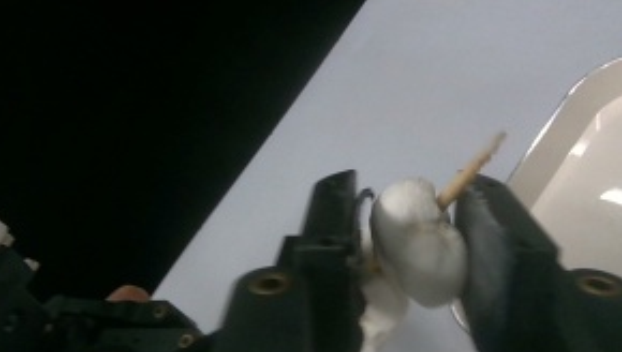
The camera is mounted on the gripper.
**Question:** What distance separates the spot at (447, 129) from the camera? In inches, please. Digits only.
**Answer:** 11.7

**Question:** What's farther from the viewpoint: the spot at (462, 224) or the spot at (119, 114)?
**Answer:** spot at (119, 114)

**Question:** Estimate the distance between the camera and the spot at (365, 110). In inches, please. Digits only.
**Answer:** 15.3

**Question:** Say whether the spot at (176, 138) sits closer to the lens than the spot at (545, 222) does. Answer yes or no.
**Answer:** No.

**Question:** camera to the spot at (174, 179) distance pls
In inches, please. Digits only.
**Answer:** 35.9

